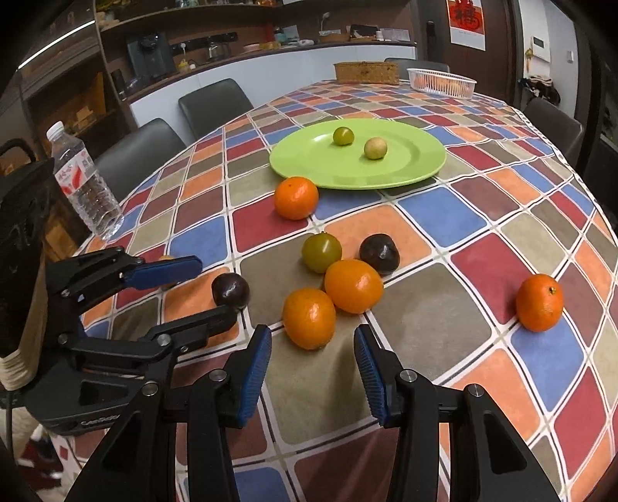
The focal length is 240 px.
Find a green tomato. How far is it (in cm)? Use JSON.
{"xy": [321, 252], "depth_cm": 15.8}
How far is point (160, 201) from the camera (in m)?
0.315
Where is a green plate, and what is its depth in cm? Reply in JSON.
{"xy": [309, 162], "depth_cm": 27.7}
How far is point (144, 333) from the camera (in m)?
0.162
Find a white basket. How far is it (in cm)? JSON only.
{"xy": [440, 83], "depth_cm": 53.9}
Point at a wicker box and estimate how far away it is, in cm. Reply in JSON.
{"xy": [366, 73], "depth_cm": 69.7}
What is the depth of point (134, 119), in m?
0.639
